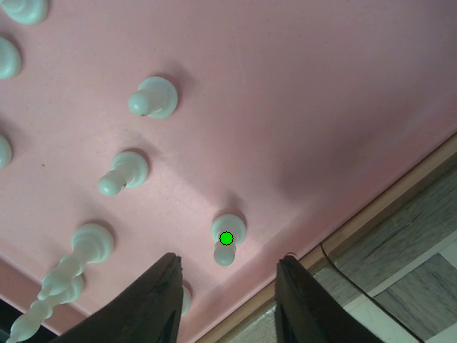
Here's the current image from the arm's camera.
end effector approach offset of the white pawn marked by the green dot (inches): 1
